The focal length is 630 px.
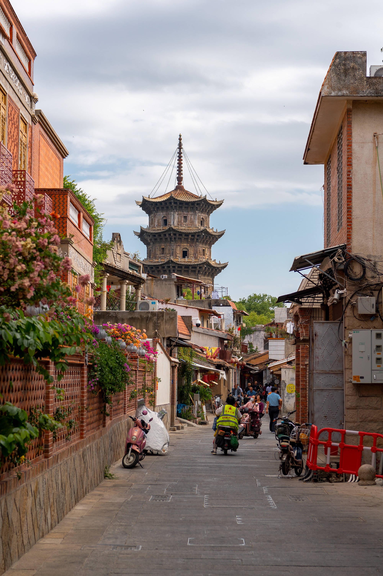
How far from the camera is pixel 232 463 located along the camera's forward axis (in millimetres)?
14422

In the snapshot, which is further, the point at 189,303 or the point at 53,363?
the point at 189,303

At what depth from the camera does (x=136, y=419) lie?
44.2 feet

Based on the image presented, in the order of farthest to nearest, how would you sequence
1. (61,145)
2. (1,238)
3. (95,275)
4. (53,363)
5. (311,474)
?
(95,275), (61,145), (311,474), (53,363), (1,238)

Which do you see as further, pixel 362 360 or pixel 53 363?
pixel 362 360

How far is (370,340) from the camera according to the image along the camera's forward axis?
1236 cm

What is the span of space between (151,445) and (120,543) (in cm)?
855

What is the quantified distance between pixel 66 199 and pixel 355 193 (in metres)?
8.00

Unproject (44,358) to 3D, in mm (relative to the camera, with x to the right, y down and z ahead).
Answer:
(-1681, 807, 7270)

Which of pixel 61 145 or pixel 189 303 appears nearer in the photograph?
pixel 61 145

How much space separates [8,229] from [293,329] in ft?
71.9

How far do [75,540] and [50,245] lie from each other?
11.9ft

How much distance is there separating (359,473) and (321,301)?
7633 millimetres

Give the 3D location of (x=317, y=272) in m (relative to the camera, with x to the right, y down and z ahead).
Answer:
(3.42, -0.41, 17.16)

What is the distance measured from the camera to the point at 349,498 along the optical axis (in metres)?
9.90

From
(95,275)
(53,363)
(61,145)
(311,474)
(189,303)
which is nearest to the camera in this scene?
(53,363)

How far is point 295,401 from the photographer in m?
23.9

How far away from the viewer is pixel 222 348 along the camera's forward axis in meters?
55.7

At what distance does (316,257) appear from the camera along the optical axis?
44.7ft

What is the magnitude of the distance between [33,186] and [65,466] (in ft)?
28.4

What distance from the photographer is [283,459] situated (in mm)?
12336

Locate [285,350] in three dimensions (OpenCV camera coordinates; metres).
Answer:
(8.34, 5.57, 56.25)

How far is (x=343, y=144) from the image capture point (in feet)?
43.9
